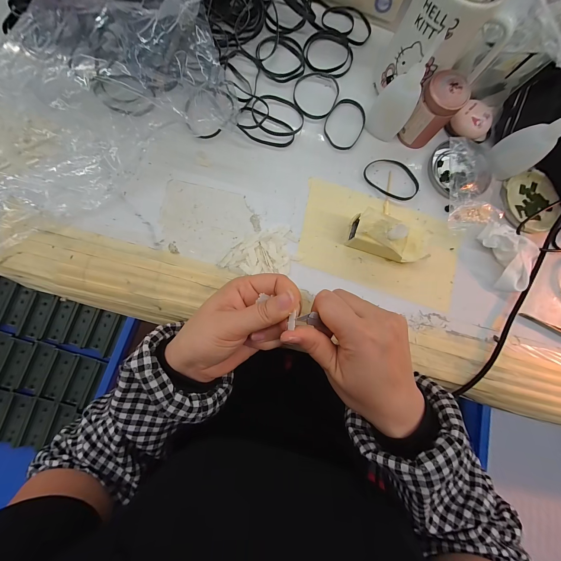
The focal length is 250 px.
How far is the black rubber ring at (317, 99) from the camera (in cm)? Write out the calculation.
Endpoints: (315, 72), (315, 120)
Physical size ~ 6.0 cm
Apparent size = 120 - 72 = 48 px
Depth = focal length * physical size / apparent size = 250 * 6.0 / 48 = 31.2 cm
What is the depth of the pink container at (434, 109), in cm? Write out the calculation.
Endpoints: (462, 76), (400, 142)
Physical size ~ 10.5 cm
Apparent size = sqrt((462 - 400)**2 + (142 - 76)**2) = 91 px
Depth = focal length * physical size / apparent size = 250 * 10.5 / 91 = 28.8 cm
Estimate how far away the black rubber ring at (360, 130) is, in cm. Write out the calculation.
Endpoints: (344, 98), (344, 151)
Physical size ~ 6.6 cm
Apparent size = 151 - 98 = 53 px
Depth = focal length * physical size / apparent size = 250 * 6.6 / 53 = 31.1 cm
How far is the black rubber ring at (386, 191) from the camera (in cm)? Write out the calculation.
Endpoints: (368, 163), (416, 194)
Physical size ~ 7.2 cm
Apparent size = sqrt((416 - 368)**2 + (194 - 163)**2) = 57 px
Depth = focal length * physical size / apparent size = 250 * 7.2 / 57 = 31.6 cm
